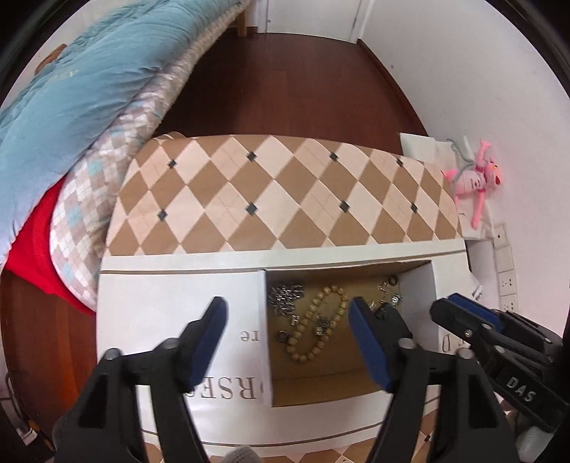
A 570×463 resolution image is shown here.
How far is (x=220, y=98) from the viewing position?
36.63 inches

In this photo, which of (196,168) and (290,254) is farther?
(196,168)

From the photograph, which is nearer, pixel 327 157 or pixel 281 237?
pixel 281 237

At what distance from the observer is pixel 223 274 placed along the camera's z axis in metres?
0.242

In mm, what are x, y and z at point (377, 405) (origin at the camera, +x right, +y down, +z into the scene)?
(118, 211, 206)

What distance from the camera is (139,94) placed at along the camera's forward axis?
313 millimetres

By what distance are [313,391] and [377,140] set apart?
3.594 feet

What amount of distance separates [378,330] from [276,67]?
152.6cm

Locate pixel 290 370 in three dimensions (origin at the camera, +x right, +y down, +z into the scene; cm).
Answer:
(0.4, 14.3, 21.4)

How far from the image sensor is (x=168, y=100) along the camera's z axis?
0.379 meters

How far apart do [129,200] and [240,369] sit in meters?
0.274

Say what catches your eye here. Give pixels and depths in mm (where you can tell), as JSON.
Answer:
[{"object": "silver chain", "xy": [285, 297]}, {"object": "small dark ring", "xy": [282, 336]}, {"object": "cardboard box", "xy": [262, 321]}, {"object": "cloth", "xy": [261, 196], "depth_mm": 276}]

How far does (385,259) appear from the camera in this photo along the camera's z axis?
26.9 cm

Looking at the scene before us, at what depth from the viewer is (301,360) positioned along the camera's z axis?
21.4 centimetres

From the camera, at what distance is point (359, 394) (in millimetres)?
150

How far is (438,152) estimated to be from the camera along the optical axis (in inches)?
26.01

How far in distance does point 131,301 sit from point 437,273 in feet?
1.385

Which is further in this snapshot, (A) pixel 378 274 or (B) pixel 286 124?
(B) pixel 286 124
